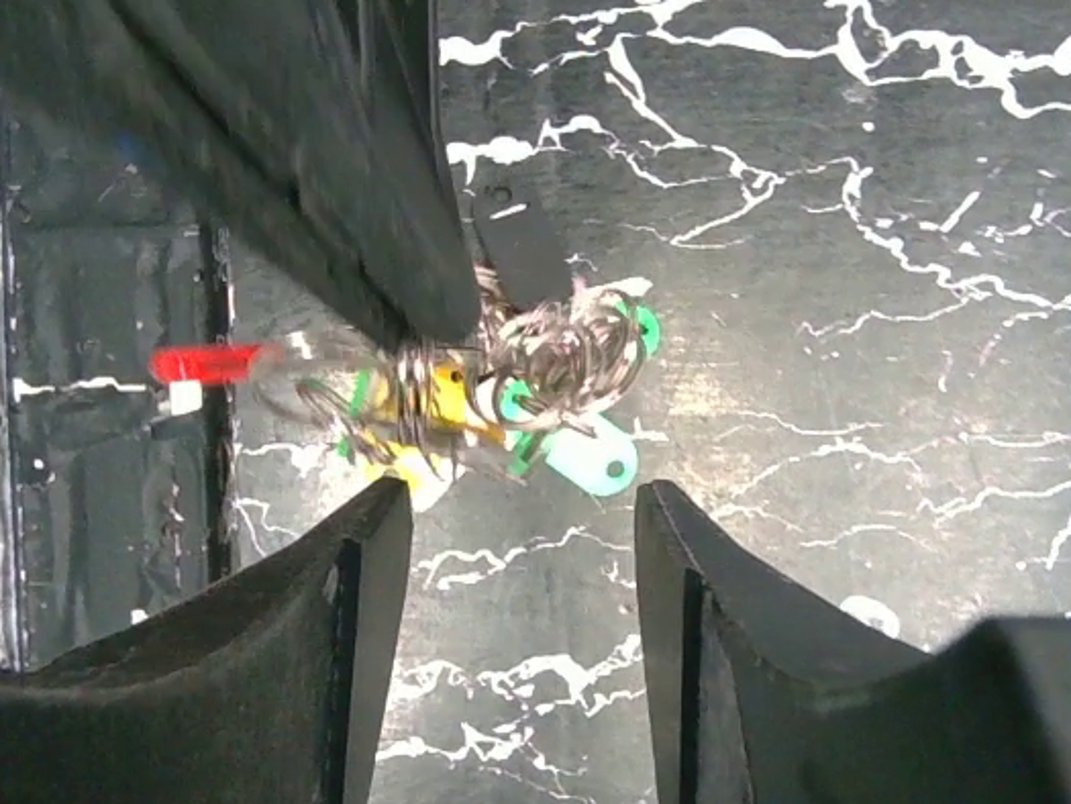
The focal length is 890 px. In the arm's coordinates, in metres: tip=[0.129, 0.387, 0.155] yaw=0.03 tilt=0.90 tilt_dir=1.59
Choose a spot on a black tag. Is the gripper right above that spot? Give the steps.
Black tag: at (511, 225)
Where the gripper would land: (528, 461)
Offset right in the picture ≈ -0.005 m
Offset up in the picture ≈ 0.075 m
Picture right, in the arm's axes = (cos(yaw), sin(yaw)) = (cos(0.03), sin(0.03)) = (1.000, 0.030)
Picture up, in the arm's axes = (-sin(yaw), cos(yaw)) = (-0.030, 1.000)
Move = offset right × picture right + offset up × picture up = -0.005 × (1.000, 0.030) + 0.075 × (-0.030, 1.000) = (-0.007, 0.075) m
Goal = tip + move = (0.129, 0.387) + (-0.007, 0.075) = (0.122, 0.462) m
Distance to move = √((-0.007)² + 0.075²) = 0.075 m
Lined up (within 0.02 m)? 0.075 ≥ 0.02, so no
